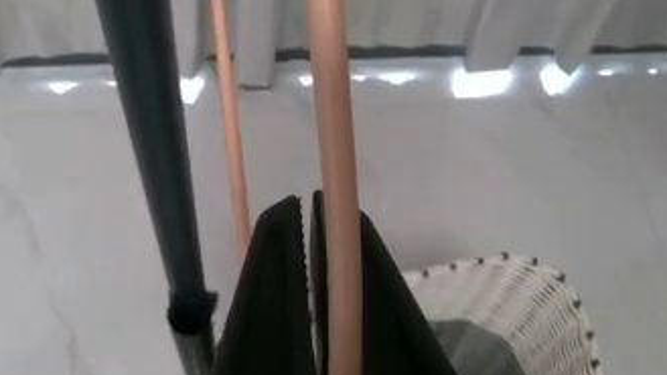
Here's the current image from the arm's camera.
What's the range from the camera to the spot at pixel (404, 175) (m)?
1.312 m
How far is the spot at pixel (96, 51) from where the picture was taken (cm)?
130.2 cm
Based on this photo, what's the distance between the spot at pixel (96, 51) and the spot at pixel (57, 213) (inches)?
13.8 in
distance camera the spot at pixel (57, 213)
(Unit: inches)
46.0 in
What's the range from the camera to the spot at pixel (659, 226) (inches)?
52.6 in
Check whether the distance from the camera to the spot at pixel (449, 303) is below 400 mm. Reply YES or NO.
NO
